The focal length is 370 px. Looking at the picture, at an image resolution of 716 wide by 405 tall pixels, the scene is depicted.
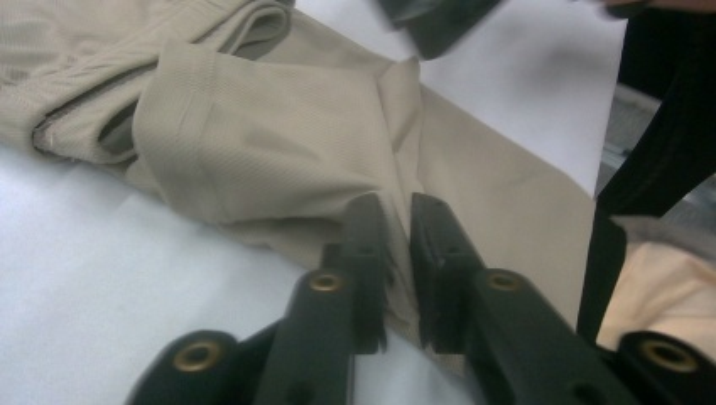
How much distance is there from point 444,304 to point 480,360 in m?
0.013

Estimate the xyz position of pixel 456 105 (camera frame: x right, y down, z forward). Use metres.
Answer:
(0.049, -0.047, 0.180)

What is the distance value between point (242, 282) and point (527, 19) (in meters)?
0.253

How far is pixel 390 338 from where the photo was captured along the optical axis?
0.105m

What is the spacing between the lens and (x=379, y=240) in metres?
0.084

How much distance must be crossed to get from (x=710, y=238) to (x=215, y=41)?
0.471 m

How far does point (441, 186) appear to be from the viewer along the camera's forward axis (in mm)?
146

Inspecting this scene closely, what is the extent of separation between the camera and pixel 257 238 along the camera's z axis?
113mm

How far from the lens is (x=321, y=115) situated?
133 mm

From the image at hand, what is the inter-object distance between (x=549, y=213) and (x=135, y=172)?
16.1 cm

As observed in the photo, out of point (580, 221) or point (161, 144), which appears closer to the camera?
point (161, 144)

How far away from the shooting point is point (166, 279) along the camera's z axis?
12.0 centimetres

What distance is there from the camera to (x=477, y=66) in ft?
0.694

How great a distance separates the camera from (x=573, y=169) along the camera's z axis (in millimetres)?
179

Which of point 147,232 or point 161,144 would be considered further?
point 147,232

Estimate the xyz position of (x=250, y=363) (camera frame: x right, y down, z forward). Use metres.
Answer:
(-0.017, 0.026, 0.059)

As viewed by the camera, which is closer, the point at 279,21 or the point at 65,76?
the point at 65,76
